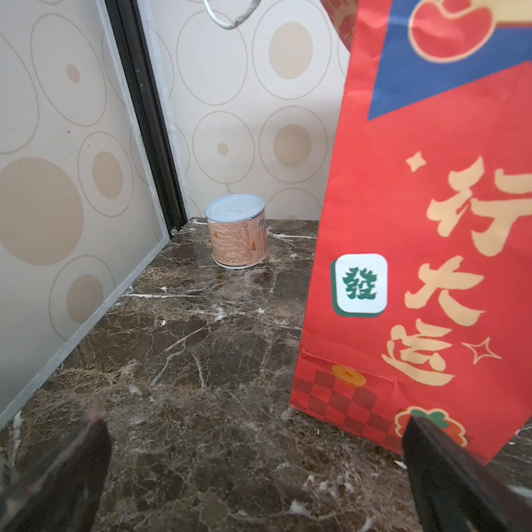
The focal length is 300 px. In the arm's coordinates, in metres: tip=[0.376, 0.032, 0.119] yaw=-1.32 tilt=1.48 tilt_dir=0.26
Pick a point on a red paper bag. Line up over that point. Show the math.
Red paper bag: at (505, 217)
Where the gripper would land: below the picture
Offset right in the picture ≈ 0.097 m
Offset up in the picture ≈ 0.049 m
Picture right, in the arm's axes = (cos(yaw), sin(yaw)) = (cos(-1.32), sin(-1.32)) = (0.248, -0.969)
Picture up, in the arm's axes = (-sin(yaw), cos(yaw)) = (0.969, 0.248)
Move = offset right · picture right + offset up · picture up = 0.097 · (0.248, -0.969) + 0.049 · (0.969, 0.248) = (0.072, -0.082) m
Goal = tip + move = (0.376, 0.032) + (0.072, -0.082) = (0.448, -0.050) m
Distance to move = √(0.072² + (-0.082)²) = 0.109 m
Lined up already (within 0.02 m)? 0.109 ≥ 0.02, so no
